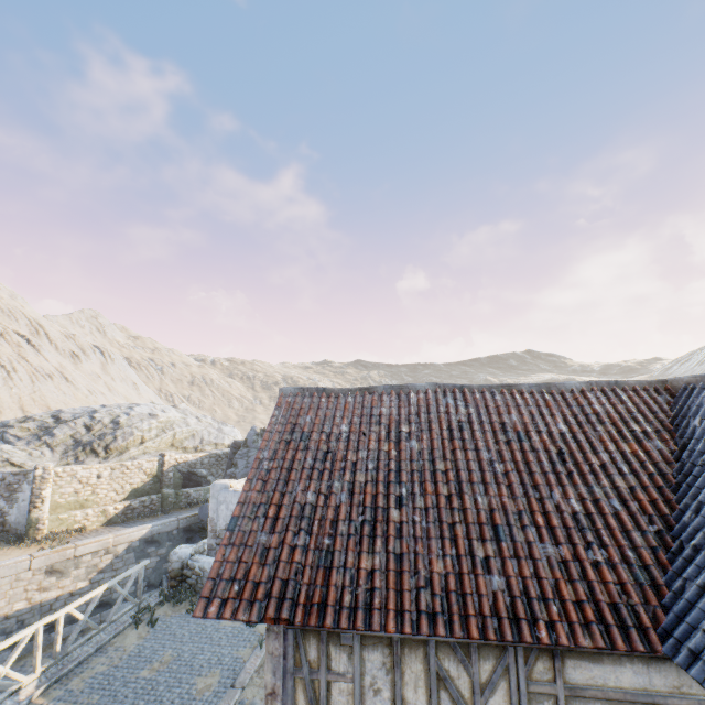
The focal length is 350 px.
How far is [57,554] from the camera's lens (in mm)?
14398

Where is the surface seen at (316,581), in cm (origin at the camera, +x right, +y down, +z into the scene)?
(-47, 298, 460)

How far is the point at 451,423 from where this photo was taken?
6.55m

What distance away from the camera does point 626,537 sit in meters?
4.68

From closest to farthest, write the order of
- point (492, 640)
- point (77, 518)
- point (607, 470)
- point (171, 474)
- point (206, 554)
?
1. point (492, 640)
2. point (607, 470)
3. point (206, 554)
4. point (77, 518)
5. point (171, 474)

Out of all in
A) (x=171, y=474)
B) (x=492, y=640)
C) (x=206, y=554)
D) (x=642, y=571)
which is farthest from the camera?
(x=171, y=474)

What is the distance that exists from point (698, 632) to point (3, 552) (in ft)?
71.0

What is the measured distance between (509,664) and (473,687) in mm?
495

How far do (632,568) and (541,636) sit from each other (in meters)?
1.50

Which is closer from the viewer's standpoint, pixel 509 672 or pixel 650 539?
pixel 509 672

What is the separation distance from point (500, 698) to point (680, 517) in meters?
3.28

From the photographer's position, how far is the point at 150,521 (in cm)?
1856

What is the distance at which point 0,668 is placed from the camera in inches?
265

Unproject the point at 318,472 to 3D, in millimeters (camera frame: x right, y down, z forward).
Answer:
(-577, 2054, 6059)

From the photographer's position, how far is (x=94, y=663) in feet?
26.0

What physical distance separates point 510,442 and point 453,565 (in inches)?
93.9

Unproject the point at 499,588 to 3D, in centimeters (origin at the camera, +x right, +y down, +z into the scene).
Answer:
(179, 288, 430)

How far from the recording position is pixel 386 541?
195 inches

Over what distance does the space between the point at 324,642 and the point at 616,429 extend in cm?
568

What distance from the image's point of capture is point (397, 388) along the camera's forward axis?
750 cm

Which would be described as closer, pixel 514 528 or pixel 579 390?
pixel 514 528

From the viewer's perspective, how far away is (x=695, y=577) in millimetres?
3959

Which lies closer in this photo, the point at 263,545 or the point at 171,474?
the point at 263,545
